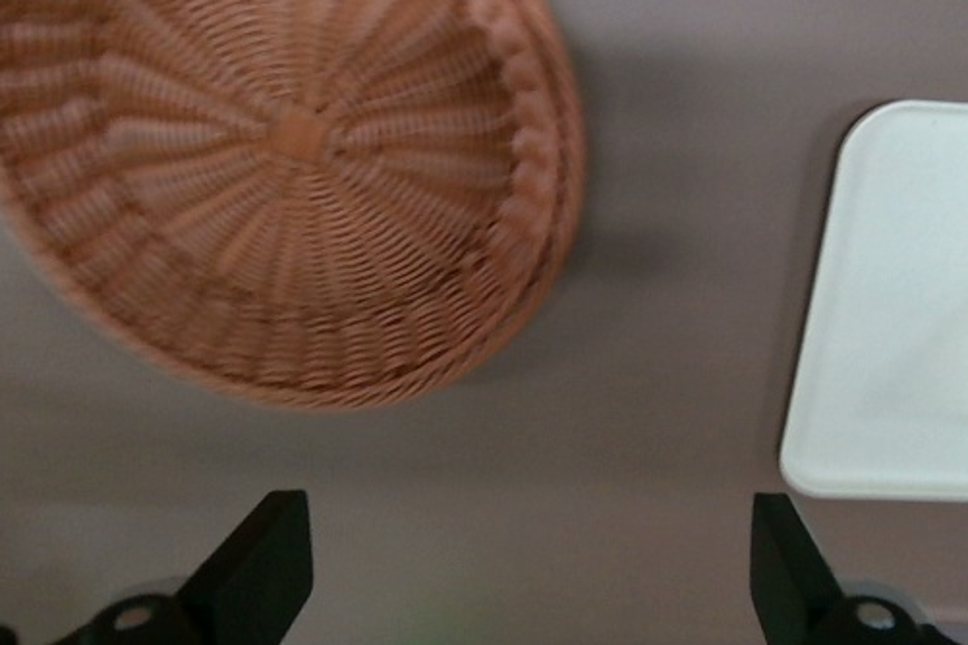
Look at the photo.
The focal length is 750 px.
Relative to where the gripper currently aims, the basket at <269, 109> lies 15.5 centimeters to the left and 9.4 centimeters up.
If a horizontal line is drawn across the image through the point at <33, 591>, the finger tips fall above it.
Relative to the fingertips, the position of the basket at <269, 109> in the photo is higher.
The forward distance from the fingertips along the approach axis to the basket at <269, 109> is 24.6 centimeters.
